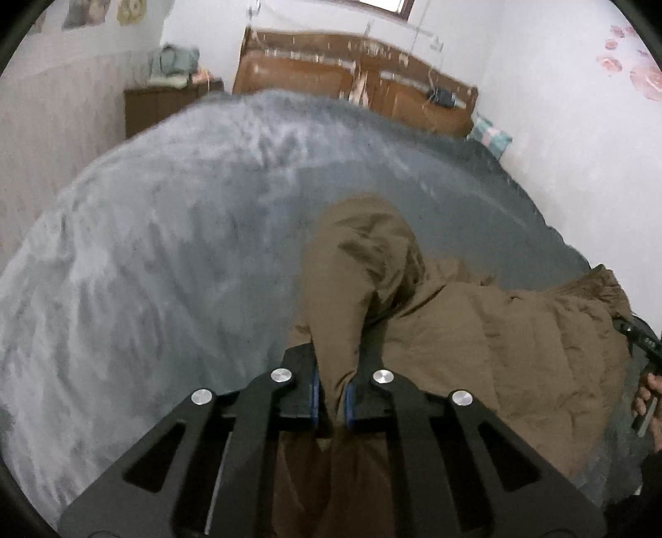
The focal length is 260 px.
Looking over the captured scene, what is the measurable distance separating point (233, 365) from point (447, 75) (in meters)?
1.928

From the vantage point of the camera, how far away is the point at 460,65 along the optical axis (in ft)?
3.850

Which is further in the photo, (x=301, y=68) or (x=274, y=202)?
(x=301, y=68)

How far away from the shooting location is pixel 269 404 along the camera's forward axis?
7.0 cm

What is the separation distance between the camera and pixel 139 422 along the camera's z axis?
0.536 feet

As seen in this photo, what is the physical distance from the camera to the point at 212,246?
1.173ft

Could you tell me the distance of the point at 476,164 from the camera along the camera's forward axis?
3.805ft

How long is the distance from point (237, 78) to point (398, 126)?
1089mm

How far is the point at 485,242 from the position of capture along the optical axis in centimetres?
60.4

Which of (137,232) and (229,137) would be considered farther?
(229,137)

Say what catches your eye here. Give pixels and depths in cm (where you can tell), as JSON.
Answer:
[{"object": "grey-blue blanket", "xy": [165, 248], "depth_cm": 32.6}, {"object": "dark nightstand", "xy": [165, 103], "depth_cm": 117.4}, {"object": "brown puffy jacket", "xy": [475, 331]}, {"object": "brown headboard", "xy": [348, 81], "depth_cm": 130.0}]

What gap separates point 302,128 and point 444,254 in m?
0.743

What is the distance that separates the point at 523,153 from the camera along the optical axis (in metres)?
1.026

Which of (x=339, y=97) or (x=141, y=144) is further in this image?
(x=339, y=97)

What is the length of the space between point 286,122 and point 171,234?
79.3cm

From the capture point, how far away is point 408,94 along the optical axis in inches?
51.73

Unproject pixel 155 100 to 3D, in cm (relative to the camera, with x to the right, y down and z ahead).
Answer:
(-115.4, -112.4, 115.0)

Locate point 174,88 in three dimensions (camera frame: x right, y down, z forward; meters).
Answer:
(-0.976, -1.145, 1.115)
